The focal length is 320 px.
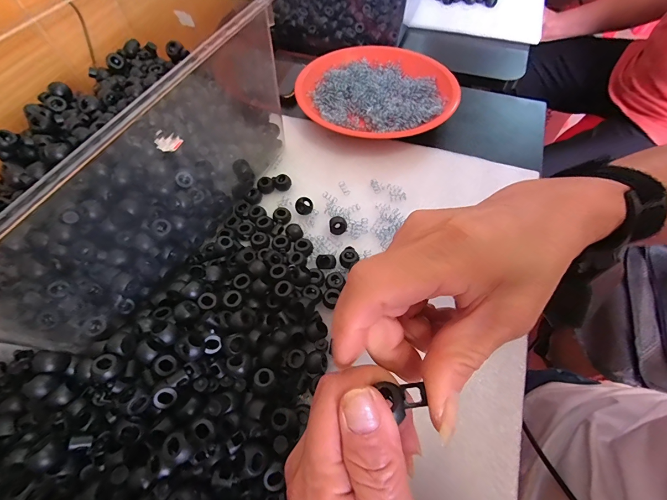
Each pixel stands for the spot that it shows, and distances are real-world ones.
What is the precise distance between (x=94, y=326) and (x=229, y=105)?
234 mm

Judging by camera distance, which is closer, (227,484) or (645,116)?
(227,484)

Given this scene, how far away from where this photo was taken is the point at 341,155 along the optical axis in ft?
1.177

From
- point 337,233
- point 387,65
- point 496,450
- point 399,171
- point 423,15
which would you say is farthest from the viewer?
point 423,15

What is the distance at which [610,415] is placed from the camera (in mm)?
306

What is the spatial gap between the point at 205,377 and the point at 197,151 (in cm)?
19.4

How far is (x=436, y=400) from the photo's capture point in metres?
0.127

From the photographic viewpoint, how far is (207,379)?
0.729 ft

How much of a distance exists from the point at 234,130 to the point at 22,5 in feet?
0.780

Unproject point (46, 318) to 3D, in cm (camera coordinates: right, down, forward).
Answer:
(-20.6, 4.9, 22.7)

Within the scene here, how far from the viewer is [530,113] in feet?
1.316

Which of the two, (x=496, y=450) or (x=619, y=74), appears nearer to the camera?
(x=496, y=450)

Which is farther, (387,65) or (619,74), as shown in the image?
(619,74)

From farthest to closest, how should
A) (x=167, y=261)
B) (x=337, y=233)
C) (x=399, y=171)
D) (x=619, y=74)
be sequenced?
(x=619, y=74), (x=399, y=171), (x=337, y=233), (x=167, y=261)

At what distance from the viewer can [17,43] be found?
31.6 cm

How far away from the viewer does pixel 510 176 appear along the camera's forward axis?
0.342 meters

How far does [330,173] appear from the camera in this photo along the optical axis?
34.5 cm

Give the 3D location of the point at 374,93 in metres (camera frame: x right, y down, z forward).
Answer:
(0.051, -0.195, 0.396)

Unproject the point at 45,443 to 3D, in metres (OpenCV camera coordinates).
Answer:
(-0.175, 0.118, 0.193)

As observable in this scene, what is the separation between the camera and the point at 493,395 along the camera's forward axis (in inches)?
9.29

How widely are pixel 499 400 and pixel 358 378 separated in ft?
0.512

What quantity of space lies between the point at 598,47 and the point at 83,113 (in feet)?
3.788

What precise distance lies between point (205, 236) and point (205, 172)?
0.060 metres
